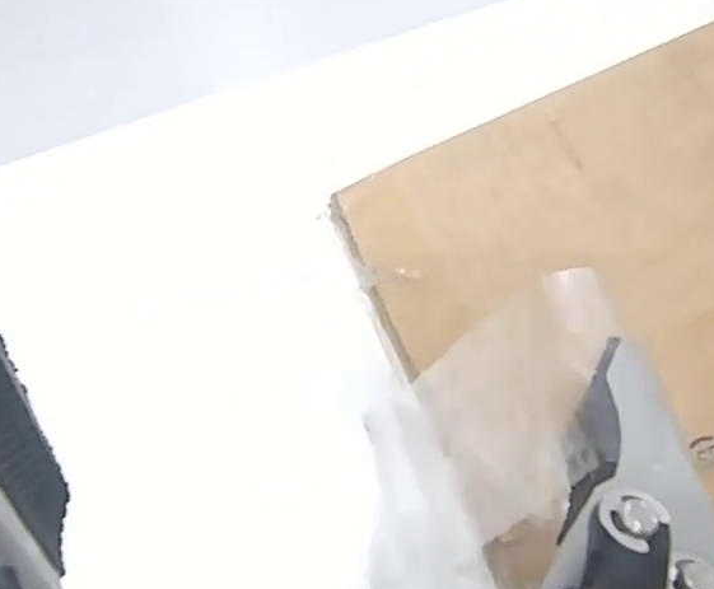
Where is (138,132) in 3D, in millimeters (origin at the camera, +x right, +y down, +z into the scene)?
(-167, -124, 452)

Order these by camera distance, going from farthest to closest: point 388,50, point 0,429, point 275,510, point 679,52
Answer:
point 388,50
point 275,510
point 679,52
point 0,429

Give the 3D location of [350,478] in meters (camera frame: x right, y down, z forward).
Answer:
(-0.003, 0.097, 0.319)

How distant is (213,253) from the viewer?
0.393m

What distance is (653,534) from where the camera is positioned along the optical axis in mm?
87

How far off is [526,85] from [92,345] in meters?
0.329

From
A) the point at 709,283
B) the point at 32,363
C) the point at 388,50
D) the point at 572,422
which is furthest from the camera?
the point at 388,50

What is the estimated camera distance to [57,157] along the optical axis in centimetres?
45.8

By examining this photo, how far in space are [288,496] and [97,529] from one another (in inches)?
4.48

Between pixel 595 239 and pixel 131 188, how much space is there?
345 mm

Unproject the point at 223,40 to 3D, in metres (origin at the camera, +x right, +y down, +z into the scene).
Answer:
(-0.305, -0.584, 1.381)

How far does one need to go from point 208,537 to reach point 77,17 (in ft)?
5.248

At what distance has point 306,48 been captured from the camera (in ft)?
4.351

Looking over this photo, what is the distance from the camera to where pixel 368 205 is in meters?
0.194

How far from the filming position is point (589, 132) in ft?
0.640

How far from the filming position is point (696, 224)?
178 mm

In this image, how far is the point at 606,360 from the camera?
0.389 feet

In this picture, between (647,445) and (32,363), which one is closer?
(647,445)

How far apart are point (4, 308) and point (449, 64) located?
354 mm

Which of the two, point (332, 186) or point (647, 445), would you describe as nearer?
point (647, 445)

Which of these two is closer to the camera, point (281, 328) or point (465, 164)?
point (465, 164)

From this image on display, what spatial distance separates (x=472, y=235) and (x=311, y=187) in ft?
0.762

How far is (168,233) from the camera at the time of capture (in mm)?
406
